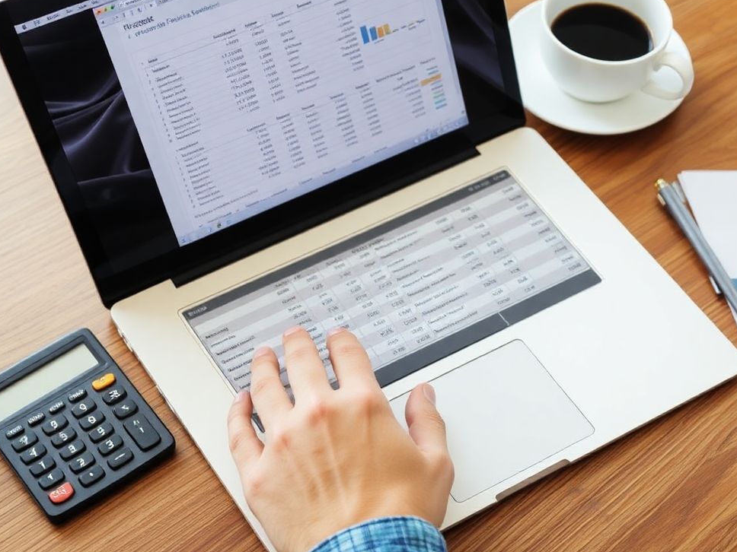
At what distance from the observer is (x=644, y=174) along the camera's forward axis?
871mm

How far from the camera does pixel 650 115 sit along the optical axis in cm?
89

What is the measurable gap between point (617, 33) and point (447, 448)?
451mm

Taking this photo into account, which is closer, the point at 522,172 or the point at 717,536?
the point at 717,536

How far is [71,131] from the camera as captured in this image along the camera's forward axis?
690 millimetres

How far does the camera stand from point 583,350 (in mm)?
742

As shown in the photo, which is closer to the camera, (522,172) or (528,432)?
(528,432)

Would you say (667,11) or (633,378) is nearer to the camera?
(633,378)

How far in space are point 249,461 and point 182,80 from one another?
0.96 feet

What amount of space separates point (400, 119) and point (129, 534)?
1.33 ft

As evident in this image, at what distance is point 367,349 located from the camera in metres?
0.74

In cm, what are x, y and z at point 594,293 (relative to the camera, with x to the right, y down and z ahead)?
(19, 1, 77)

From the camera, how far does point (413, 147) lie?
2.72 feet

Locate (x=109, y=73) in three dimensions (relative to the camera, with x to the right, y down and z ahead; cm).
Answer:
(-19, -15, 69)

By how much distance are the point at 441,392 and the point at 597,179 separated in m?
0.28

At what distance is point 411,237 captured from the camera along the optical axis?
81cm

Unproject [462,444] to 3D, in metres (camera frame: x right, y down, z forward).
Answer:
(0.07, 0.13, 0.69)

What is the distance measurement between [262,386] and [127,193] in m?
0.19

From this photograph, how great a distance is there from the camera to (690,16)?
98 cm

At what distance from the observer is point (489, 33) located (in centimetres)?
81

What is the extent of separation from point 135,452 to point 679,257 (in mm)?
485
